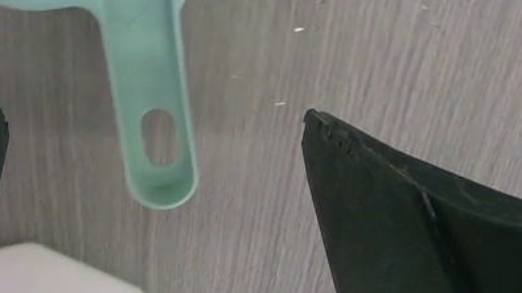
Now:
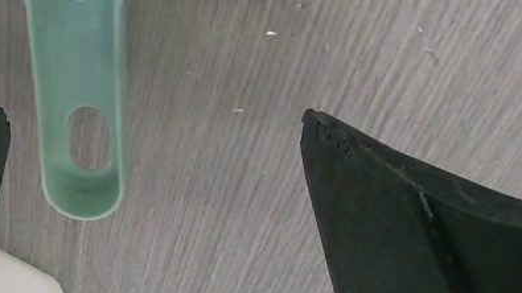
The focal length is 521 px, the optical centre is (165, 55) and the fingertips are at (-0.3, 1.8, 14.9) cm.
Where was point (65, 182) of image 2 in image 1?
[143, 179]
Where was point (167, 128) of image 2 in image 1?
[220, 129]
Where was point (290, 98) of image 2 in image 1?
[323, 85]
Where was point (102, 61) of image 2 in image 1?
[166, 65]
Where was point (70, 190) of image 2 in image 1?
[148, 185]
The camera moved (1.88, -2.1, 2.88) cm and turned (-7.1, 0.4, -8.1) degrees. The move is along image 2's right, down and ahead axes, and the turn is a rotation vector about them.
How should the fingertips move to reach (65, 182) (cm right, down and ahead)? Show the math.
In image 1: (143, 179)
Lens distortion: small
Without the rotation = (143, 179) rotated by (7.1, -0.4, 8.1) degrees = (127, 108)
Shift in y = 108 - 182 = -74 px
Pixels from centre = 108 - 55 = 53 px
Depth = (focal length × move down - pixels from centre × move ahead) / shift = (521 × (-2.1) - 53 × 2.88) / (-74) = (-1094.1 - 152.64) / (-74) = -1246.74 / (-74) = 16.8 cm
Right of the camera = (x - centre x) × depth / focal length = (65 - 165) × 16.8 / 521 = -3.2 cm
Down from the camera = (y - centre y) × depth / focal length = (182 - 55) × 16.8 / 521 = 4.1 cm
Offset = (right, down, depth) - fingertips = (-3.2, 4.1, 16.8) - (-0.3, 1.8, 14.9) = (-2.9, 2.3, 1.9) cm
Is that point where the fingertips would close? no
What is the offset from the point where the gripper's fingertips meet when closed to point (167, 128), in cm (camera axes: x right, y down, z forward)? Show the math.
In image 1: (220, 129)
Lens distortion: small
Without the rotation = (220, 129) rotated by (7.1, -0.4, 8.1) degrees = (209, 71)
Shift in y = 71 - 128 = -57 px
Pixels from centre = 71 - 55 = 16 px
Depth = (focal length × move down - pixels from centre × move ahead) / shift = (521 × (-2.1) - 16 × 2.88) / (-57) = (-1094.1 - 46.08) / (-57) = -1140.18 / (-57) = 20.0 cm
Right of the camera = (x - centre x) × depth / focal length = (167 - 165) × 20.0 / 521 = 0.1 cm
Down from the camera = (y - centre y) × depth / focal length = (128 - 55) × 20.0 / 521 = 2.8 cm
Offset = (right, down, depth) - fingertips = (0.1, 2.8, 20.0) - (-0.3, 1.8, 14.9) = (0.4, 1.0, 5.1) cm
Is that point where the fingertips would close? no
